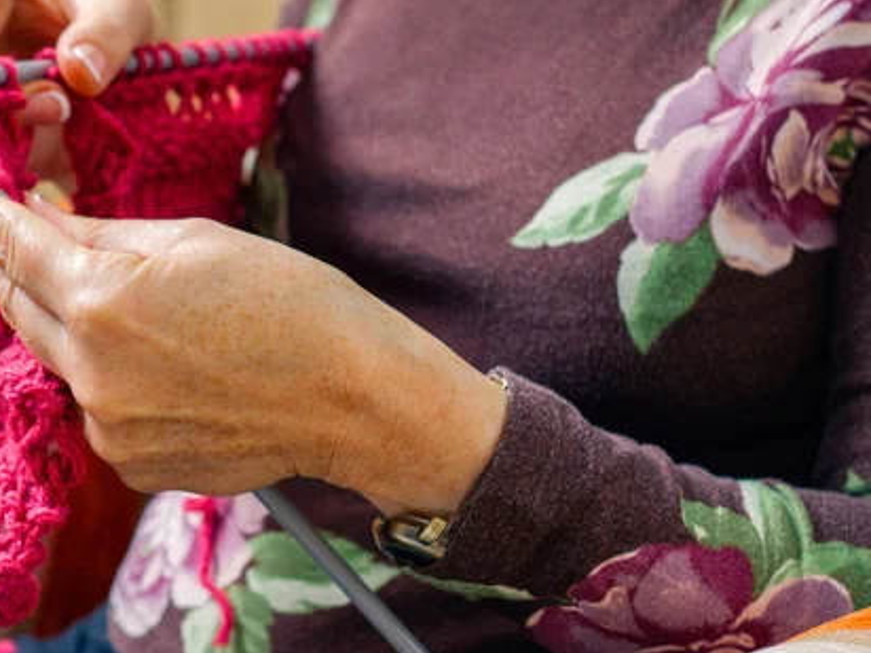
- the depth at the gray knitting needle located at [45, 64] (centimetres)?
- 62.7 centimetres
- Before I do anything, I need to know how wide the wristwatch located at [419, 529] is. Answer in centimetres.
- 2.2 centimetres
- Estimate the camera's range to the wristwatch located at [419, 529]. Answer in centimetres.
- 55.8 centimetres
